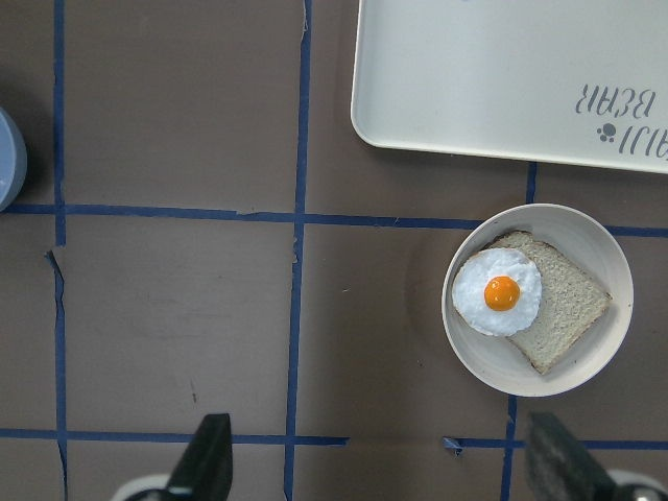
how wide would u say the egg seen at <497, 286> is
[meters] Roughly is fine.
I'd estimate 0.09 m.
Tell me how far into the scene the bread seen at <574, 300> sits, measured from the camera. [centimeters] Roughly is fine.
That's 50 cm.
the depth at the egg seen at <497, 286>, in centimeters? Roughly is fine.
Approximately 48 cm.
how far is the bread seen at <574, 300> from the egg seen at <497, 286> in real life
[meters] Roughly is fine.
Around 0.09 m, point to point.
